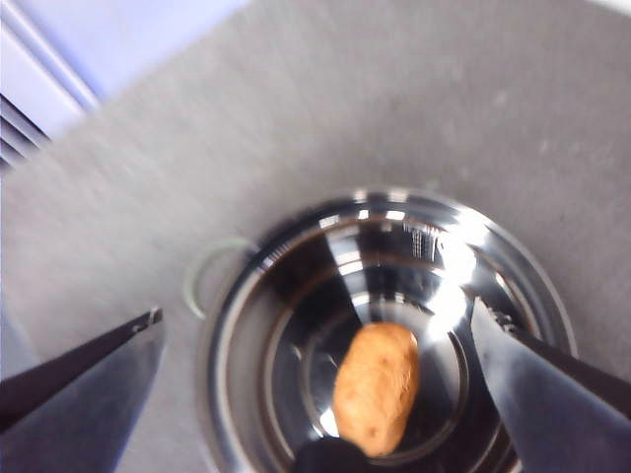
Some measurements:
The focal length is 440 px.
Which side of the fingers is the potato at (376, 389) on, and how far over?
0.036 m to the right
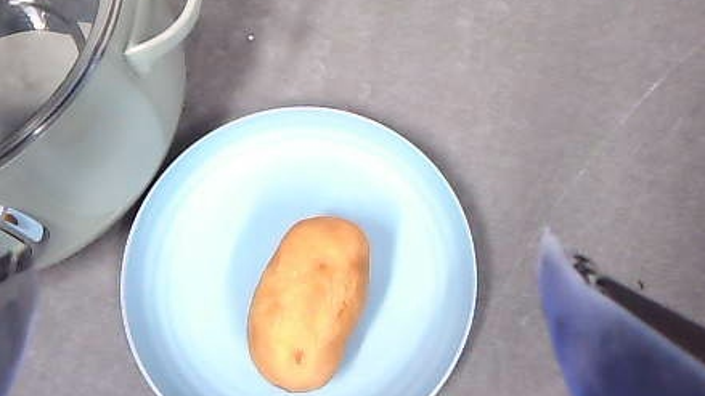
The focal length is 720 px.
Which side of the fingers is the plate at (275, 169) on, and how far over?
0.011 m to the left
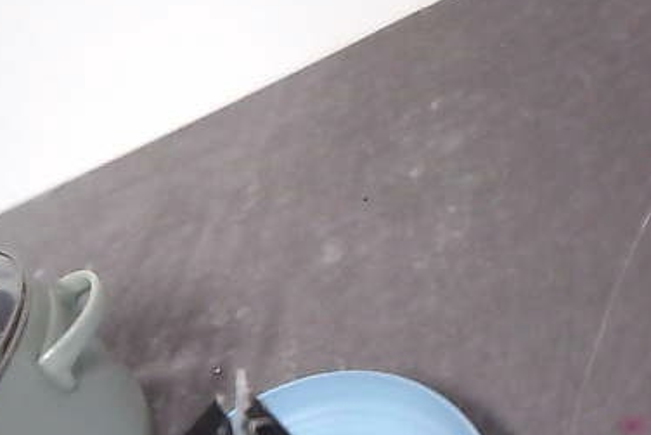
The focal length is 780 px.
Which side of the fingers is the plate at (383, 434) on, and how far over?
0.074 m to the right
